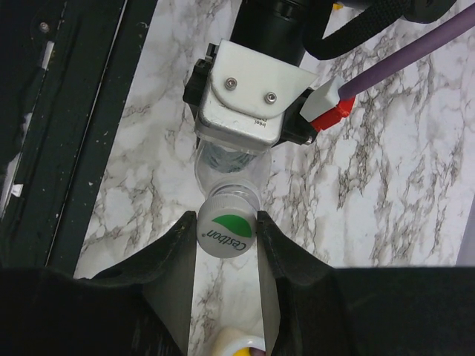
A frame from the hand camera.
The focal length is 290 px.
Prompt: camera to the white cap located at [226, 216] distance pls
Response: approximately 14 cm

